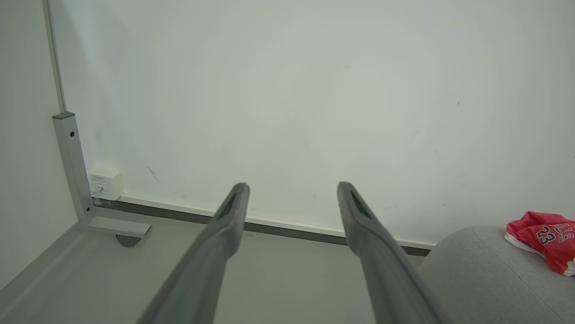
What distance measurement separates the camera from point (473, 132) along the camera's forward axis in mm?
671

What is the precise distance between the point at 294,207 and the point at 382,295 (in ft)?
2.393

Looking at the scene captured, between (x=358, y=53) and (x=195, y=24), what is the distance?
0.420 metres

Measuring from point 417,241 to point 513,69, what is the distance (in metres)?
0.658

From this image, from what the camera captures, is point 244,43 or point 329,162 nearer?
point 244,43

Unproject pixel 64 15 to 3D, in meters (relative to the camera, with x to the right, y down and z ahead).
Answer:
(-0.565, -0.397, 0.506)

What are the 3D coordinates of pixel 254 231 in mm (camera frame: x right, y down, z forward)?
(-125, 223, 825)

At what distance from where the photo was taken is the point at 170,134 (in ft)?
2.147

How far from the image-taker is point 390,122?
0.653m

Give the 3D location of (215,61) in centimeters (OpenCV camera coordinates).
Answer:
(-18.9, -29.0, 56.9)

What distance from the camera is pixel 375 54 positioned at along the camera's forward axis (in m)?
0.569

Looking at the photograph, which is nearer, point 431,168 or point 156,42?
point 156,42

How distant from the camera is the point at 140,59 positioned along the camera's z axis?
56.1cm

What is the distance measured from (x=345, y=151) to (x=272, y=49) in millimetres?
360

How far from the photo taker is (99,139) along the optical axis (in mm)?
654

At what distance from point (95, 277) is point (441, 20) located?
1.119 m

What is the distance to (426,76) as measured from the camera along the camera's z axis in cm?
59.5

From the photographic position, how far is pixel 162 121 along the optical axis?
63.6 centimetres

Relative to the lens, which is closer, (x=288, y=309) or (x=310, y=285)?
(x=288, y=309)

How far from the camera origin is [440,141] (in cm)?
68.3

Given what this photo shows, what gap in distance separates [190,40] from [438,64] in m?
0.661
